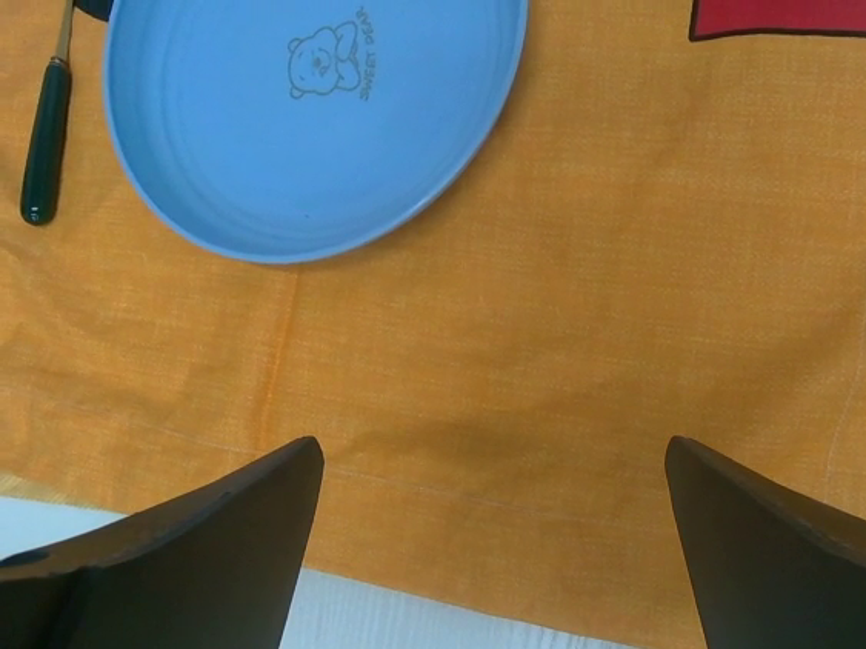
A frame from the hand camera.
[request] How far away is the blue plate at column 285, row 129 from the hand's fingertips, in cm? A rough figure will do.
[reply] 21 cm
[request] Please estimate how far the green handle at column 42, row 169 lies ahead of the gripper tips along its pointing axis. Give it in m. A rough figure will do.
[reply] 0.19 m
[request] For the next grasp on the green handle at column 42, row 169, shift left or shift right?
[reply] left
